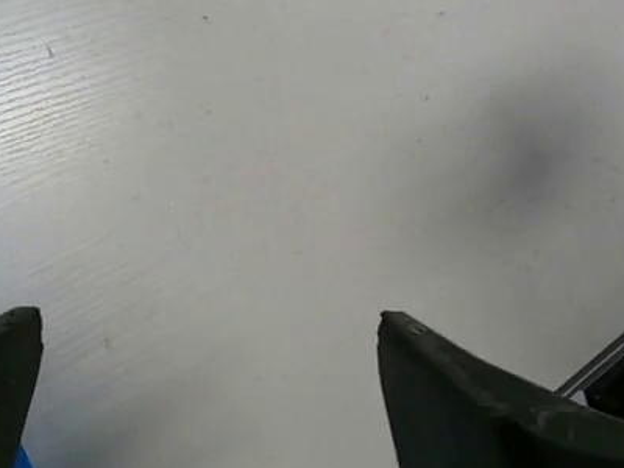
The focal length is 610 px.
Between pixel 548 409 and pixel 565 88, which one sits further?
pixel 565 88

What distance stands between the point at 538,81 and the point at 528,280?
0.150 m

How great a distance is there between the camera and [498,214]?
0.464 m

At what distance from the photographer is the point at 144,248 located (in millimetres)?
319

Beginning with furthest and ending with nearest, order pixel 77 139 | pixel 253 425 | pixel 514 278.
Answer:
1. pixel 514 278
2. pixel 253 425
3. pixel 77 139

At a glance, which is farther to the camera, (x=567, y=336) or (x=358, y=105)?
(x=567, y=336)

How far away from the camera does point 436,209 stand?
0.431m

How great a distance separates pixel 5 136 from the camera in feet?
0.927

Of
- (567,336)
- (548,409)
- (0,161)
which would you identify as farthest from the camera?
(567,336)

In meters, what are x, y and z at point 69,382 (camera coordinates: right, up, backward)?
(-0.123, -0.076, -0.295)

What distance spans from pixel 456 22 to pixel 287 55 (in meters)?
0.142

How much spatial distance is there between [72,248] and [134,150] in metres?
0.062

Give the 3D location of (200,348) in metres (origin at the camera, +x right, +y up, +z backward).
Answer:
(-0.062, -0.064, -0.335)

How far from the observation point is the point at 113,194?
31.1 centimetres

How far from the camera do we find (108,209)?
12.18 inches

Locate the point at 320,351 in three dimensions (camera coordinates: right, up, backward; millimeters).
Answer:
(5, -72, -378)

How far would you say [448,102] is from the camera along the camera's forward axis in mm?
440

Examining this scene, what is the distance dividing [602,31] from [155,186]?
40.5cm

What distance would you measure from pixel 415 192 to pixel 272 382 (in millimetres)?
160

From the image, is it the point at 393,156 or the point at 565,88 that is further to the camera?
the point at 565,88

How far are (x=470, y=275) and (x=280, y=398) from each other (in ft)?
0.555

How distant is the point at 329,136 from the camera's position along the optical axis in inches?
15.21

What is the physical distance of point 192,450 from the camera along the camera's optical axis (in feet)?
1.084
